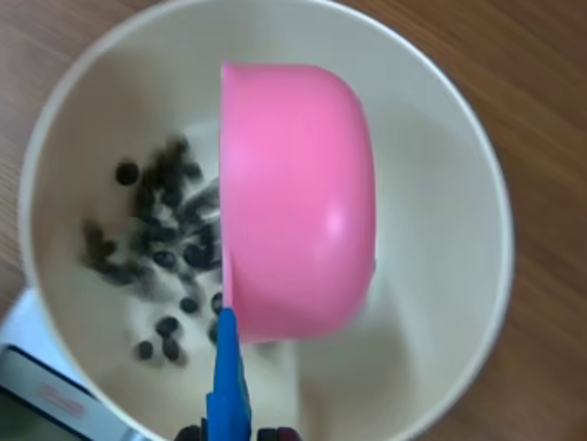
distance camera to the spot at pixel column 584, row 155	358 mm
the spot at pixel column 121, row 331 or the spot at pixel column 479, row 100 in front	the spot at pixel column 121, row 331
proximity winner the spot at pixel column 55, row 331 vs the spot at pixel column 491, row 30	the spot at pixel column 55, row 331
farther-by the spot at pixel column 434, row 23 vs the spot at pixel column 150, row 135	120 mm
